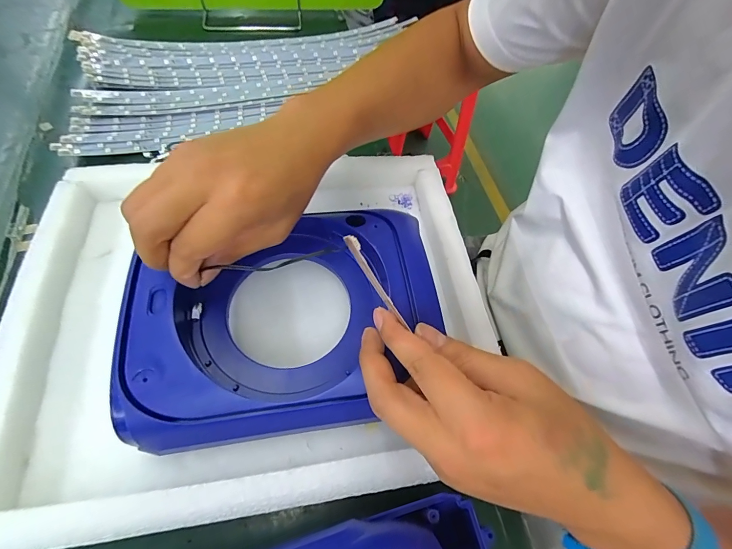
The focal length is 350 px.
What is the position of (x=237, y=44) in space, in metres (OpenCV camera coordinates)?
(-0.188, -0.337, 0.505)

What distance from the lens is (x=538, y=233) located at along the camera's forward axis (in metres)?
0.369

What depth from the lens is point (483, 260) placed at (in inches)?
19.42

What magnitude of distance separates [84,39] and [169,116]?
0.172m

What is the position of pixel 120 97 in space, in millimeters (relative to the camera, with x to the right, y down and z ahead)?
(-302, -218, 427)

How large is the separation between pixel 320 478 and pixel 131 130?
1.403 ft

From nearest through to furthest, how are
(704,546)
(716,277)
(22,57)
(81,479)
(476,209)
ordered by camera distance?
(704,546) < (716,277) < (81,479) < (22,57) < (476,209)

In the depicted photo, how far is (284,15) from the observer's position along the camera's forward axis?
22.40 inches

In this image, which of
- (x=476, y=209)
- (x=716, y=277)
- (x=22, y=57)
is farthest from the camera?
(x=476, y=209)

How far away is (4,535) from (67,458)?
0.044 meters

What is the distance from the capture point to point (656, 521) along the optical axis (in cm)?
18.2

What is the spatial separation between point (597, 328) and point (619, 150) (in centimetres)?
15.3

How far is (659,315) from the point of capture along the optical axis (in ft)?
0.882

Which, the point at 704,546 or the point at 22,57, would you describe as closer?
the point at 704,546

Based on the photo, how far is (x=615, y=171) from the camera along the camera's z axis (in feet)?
0.932

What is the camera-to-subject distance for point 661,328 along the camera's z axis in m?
0.268

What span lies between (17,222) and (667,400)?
61.7 centimetres

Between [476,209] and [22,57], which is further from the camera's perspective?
[476,209]

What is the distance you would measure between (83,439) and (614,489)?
1.060 feet

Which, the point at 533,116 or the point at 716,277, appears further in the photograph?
the point at 533,116

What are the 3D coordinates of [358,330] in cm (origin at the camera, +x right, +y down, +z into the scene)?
(-0.6, 4.2, 27.4)

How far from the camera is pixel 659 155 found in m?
0.237

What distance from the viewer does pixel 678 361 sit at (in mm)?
258
